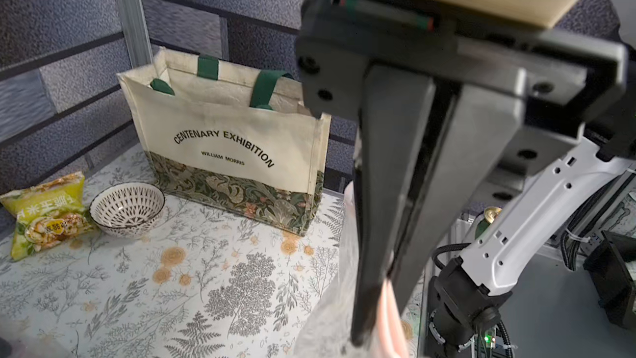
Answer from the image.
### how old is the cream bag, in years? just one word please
unknown

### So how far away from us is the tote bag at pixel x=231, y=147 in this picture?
0.572m

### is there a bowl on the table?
yes, there is

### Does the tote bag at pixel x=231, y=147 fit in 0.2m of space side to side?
no

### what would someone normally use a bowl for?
it's normally used for holding or serving food.

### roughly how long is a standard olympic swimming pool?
an olympic swimming pool is 50 metres long.

